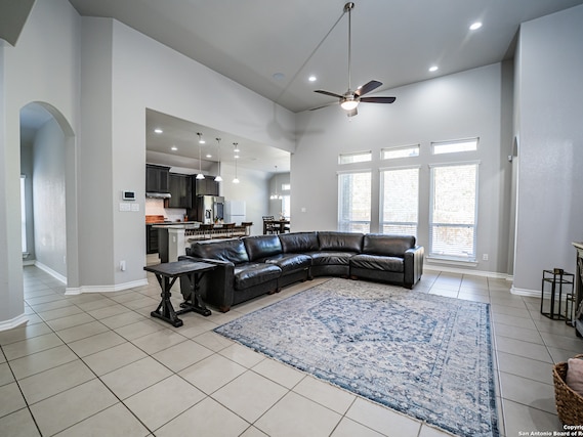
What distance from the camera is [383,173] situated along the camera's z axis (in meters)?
6.41

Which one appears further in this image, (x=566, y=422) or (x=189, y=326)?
(x=189, y=326)

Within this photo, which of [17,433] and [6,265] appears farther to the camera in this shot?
[6,265]

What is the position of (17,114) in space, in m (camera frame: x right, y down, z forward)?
(-3.03, -1.16, 2.84)

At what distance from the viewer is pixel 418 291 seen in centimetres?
436

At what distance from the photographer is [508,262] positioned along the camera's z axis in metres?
5.19

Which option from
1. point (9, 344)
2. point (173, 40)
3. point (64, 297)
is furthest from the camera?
point (173, 40)

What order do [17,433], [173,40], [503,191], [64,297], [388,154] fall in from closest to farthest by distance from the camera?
1. [17,433]
2. [64,297]
3. [173,40]
4. [503,191]
5. [388,154]

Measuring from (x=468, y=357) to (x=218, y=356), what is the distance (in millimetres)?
2163

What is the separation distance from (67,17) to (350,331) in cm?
536

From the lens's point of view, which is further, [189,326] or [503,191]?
[503,191]

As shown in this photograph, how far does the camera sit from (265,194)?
12961mm

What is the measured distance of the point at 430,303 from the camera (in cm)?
379

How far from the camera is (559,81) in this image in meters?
4.02

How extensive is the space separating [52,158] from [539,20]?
8184mm

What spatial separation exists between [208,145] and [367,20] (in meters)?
4.89

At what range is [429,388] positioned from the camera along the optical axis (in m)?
1.98

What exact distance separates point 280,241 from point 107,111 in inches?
138

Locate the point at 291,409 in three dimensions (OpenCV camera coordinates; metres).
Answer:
(0.00, 1.22, 1.73)

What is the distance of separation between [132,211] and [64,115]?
1540 millimetres

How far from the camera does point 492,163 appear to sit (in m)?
5.33

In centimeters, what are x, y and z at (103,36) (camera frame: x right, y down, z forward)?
(-275, -267, 382)

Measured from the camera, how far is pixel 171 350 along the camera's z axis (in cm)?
239
